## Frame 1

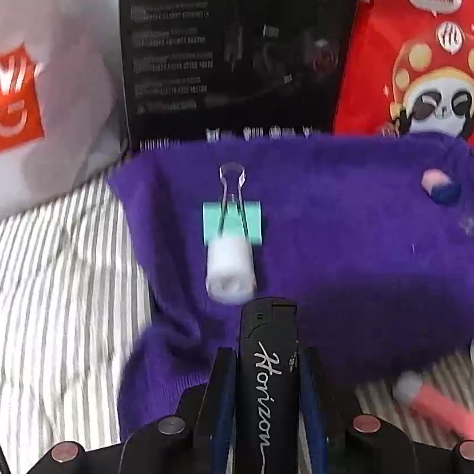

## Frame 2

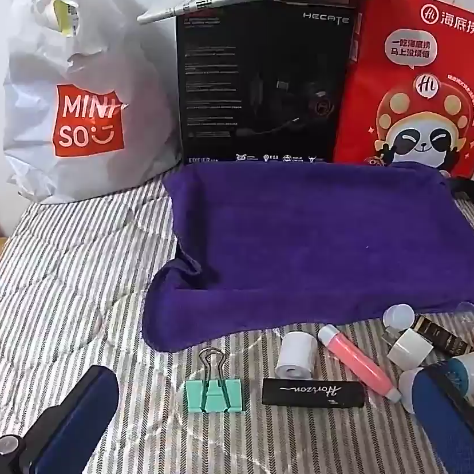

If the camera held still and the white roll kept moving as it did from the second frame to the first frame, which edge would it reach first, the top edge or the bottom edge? the top edge
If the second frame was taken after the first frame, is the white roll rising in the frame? no
